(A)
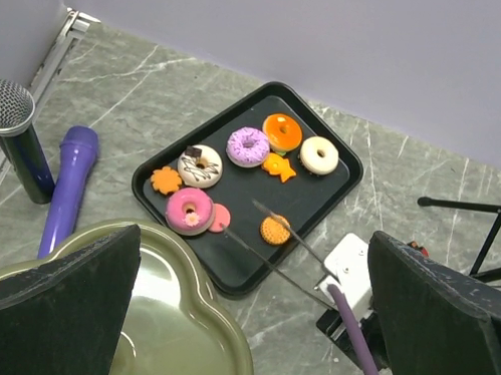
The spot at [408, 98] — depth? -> Somewhere near 71.0 centimeters.
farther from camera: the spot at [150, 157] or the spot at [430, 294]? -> I'd go with the spot at [150, 157].
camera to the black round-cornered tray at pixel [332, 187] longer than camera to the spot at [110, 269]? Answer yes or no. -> Yes
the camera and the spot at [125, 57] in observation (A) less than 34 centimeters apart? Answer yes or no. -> No
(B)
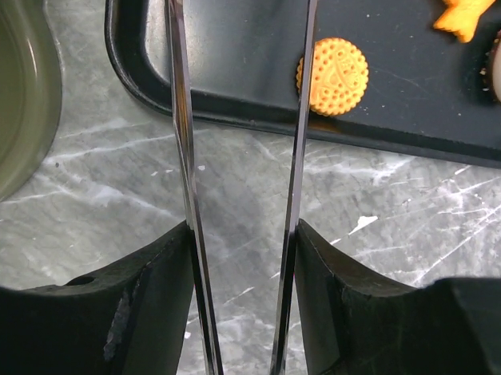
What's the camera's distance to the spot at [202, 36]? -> Roughly 18.2 centimeters from the viewpoint.
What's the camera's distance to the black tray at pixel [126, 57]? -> About 16.0 centimeters.
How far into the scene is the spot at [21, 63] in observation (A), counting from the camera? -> That's 59.6 centimeters.
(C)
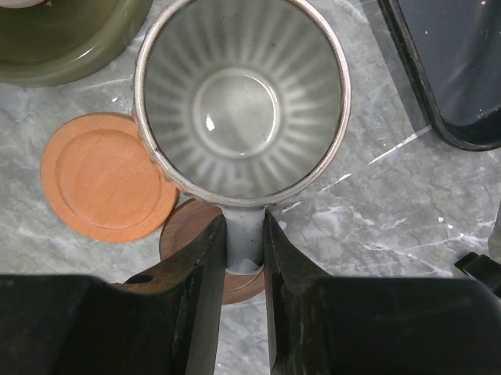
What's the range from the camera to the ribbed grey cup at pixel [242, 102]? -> The depth is 15.2 centimeters.
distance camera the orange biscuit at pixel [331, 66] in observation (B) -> That's 19.4 centimeters.
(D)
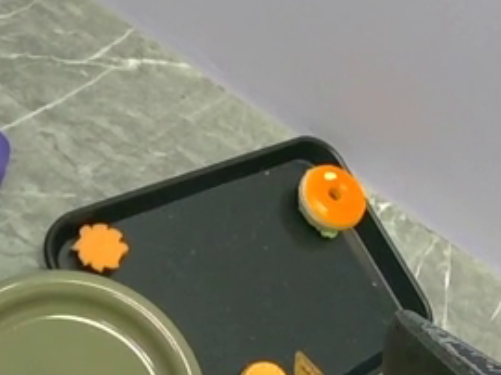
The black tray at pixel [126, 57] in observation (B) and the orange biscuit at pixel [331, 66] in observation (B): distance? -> It comes to 11.9 centimeters.
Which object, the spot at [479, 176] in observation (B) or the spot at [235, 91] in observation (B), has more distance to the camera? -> It would be the spot at [479, 176] in observation (B).
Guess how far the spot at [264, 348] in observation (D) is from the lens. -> It's roughly 64.2 centimeters from the lens.
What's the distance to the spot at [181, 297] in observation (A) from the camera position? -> 29.3 centimeters from the camera.
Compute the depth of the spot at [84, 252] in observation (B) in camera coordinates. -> About 20.0 centimeters.
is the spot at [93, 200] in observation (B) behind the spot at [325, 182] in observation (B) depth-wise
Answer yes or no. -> No
